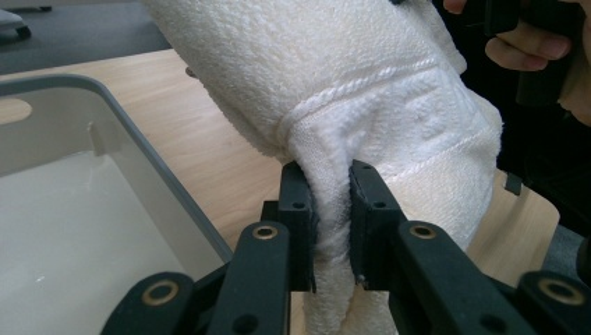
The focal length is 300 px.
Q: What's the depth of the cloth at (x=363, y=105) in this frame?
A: 10 centimeters
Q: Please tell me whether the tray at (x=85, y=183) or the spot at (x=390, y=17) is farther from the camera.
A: the tray at (x=85, y=183)
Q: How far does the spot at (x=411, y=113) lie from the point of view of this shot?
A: 12 centimeters
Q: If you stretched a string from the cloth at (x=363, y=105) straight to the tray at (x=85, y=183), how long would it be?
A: 30 centimeters
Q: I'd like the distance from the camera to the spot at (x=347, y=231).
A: 9 centimeters
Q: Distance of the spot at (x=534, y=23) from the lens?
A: 20 centimeters
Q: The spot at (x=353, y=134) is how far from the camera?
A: 10 centimeters
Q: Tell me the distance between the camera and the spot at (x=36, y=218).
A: 26 centimeters
